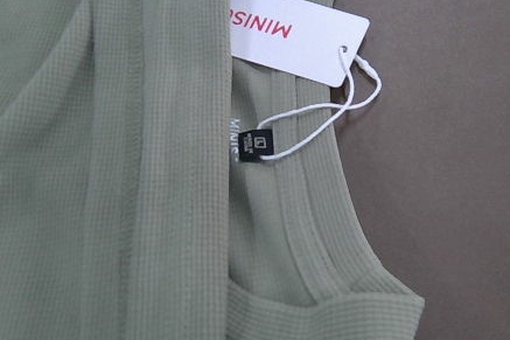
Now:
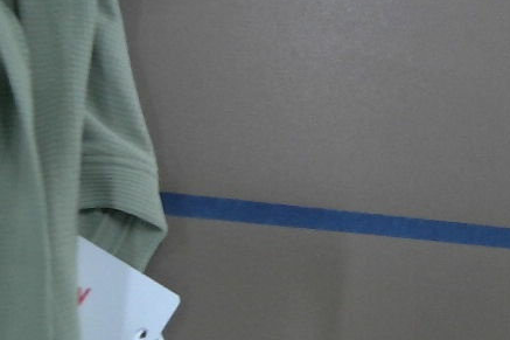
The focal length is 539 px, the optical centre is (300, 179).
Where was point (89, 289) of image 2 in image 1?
[290, 25]
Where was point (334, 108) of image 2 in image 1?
out of view
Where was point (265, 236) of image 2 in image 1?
out of view
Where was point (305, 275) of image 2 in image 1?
out of view
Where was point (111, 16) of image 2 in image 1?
out of view
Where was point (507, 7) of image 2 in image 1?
out of view
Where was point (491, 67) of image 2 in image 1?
out of view
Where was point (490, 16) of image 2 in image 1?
out of view
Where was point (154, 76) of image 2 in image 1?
out of view
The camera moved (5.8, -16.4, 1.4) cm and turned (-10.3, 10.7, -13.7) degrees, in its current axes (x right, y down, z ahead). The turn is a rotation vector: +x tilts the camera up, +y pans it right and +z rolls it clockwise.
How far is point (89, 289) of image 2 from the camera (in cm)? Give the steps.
Match in image 1: (290, 25)
Lens distortion: small
Without the rotation = (290, 25) rotated by (10.3, -10.7, 13.7) degrees = (237, -100)
Disparity in y = -100 - 289 = -389 px
Pixels from centre = -100 - 179 = -279 px
Depth = (focal length × move down - pixels from centre × move ahead) / disparity = (539 × (-16.4) - (-279) × 1.4) / (-389) = (-8839.6 - (-390.6)) / (-389) = -8449 / (-389) = 21.7 cm
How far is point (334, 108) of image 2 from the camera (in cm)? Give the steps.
Match in image 1: out of view, so can't triangulate
Estimated depth ≈ 25.6 cm
